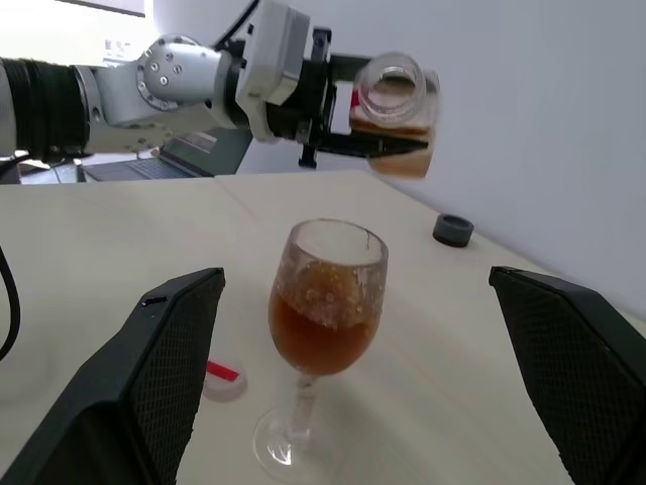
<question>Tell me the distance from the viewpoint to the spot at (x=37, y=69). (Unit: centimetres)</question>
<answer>around 26.7 cm</answer>
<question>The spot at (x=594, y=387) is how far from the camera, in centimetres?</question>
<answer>around 6.6 cm</answer>
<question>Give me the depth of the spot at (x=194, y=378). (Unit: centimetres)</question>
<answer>around 8.0 cm</answer>
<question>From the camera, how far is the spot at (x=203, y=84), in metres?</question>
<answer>around 0.282 m</answer>
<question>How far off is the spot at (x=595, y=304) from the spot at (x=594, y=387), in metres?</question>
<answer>around 0.016 m</answer>
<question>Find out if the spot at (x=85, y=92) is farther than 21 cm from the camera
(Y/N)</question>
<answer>Y</answer>
